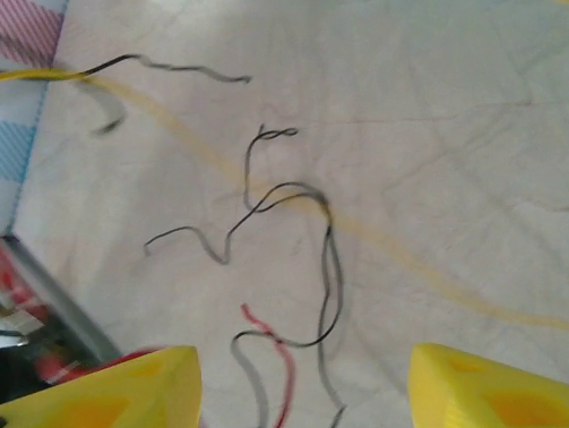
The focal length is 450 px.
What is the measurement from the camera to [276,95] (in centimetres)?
32.2

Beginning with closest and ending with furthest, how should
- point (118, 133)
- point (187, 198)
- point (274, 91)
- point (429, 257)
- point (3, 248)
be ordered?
point (429, 257), point (274, 91), point (187, 198), point (118, 133), point (3, 248)

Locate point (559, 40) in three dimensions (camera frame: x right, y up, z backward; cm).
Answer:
(13.0, 8.2, -20.2)

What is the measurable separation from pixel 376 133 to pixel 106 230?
12.62 inches

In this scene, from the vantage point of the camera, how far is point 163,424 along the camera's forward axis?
2.94 inches

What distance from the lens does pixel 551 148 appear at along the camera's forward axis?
0.20m

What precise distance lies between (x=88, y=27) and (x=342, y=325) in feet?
1.64

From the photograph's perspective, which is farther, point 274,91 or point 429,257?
point 274,91

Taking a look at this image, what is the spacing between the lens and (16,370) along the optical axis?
16.59 inches

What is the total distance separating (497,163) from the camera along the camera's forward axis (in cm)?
21.6

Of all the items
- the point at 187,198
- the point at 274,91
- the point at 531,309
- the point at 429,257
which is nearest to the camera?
the point at 531,309

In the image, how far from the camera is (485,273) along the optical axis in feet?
0.70

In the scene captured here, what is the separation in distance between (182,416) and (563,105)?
206 millimetres

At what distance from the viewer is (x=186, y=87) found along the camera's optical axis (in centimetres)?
39.9

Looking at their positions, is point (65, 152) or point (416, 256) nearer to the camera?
point (416, 256)

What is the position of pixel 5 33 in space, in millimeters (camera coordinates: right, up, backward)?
(-390, 252, -618)

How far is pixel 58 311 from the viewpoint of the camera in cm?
51.4

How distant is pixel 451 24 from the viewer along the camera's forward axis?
9.39 inches

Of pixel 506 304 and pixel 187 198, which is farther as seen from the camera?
pixel 187 198

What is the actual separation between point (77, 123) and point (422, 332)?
1.576 ft

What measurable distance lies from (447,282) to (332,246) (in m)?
0.07

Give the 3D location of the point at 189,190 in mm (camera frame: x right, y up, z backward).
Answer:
(-81, 20, -380)

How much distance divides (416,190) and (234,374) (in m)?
0.18
